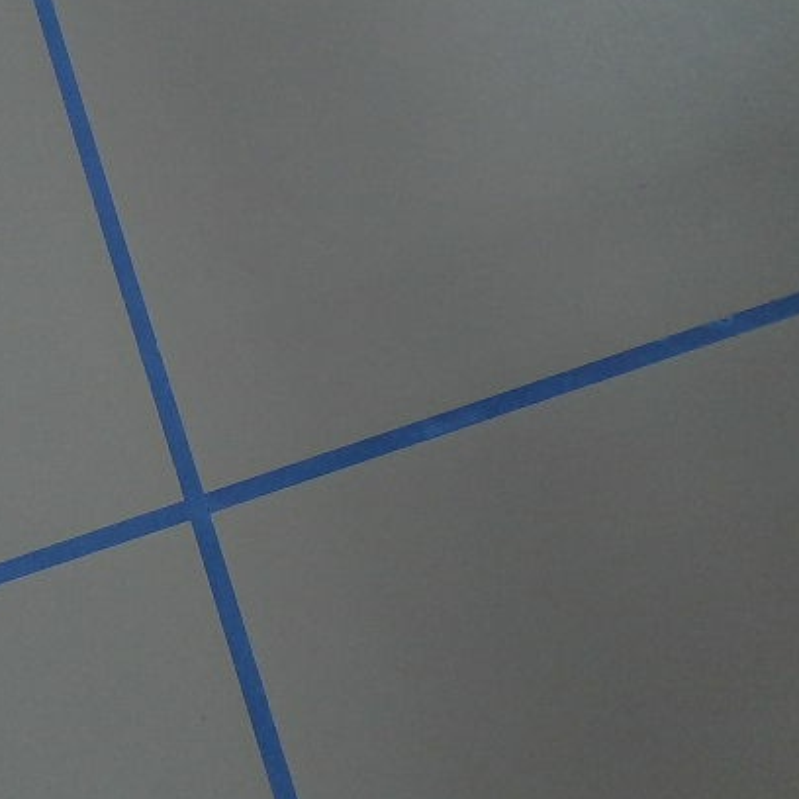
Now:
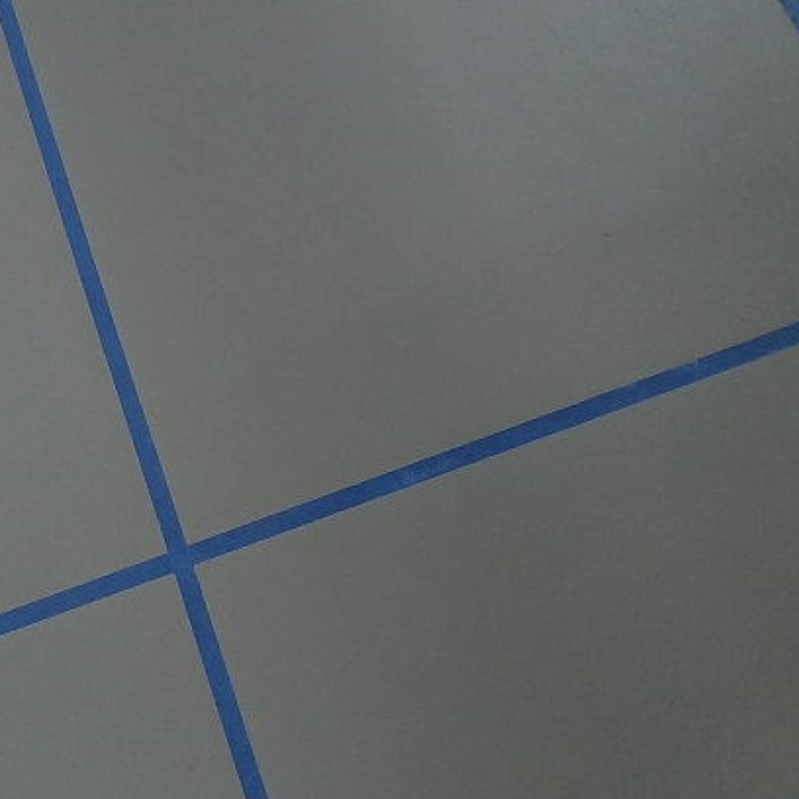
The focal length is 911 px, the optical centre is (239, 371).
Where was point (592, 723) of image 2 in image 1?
[615, 681]
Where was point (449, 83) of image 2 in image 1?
[483, 27]
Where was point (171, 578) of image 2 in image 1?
[187, 526]
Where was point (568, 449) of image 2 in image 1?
[598, 403]
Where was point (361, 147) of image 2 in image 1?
[390, 91]
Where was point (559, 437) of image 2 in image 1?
[588, 391]
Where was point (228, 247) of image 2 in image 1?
[251, 191]
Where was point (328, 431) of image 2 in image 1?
[350, 381]
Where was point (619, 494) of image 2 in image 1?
[649, 450]
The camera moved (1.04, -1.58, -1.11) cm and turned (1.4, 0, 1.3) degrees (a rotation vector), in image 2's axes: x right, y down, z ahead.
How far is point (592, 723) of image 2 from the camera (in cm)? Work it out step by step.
In image 1: (615, 681)
Lens distortion: small
Corrected for the turn = (615, 681) rotated by (-1.4, 0, -1.3) degrees = (625, 697)
Disparity in x = 625 - 592 = 33 px
Pixels from centre = 625 - 239 = 386 px
Depth = (focal length * move right - pixels from centre * move ahead) / disparity = (911 * 1.04 - 386 * (-1.11)) / 33 = (947.44 - (-428.46)) / 33 = 1375.9 / 33 = 41.7 cm
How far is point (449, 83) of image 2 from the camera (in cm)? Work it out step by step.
In image 1: (483, 27)
Lens distortion: small
Corrected for the turn = (483, 27) rotated by (-1.4, 0, -1.3) degrees = (473, 47)
Disparity in y = 47 - 83 = -36 px
Pixels from centre = 47 - 371 = -324 px
Depth = (focal length * move down - pixels from centre * move ahead) / disparity = (911 * (-1.58) - (-324) * (-1.11)) / (-36) = (-1439.38 - 359.64) / (-36) = -1799.02 / (-36) = 50.0 cm
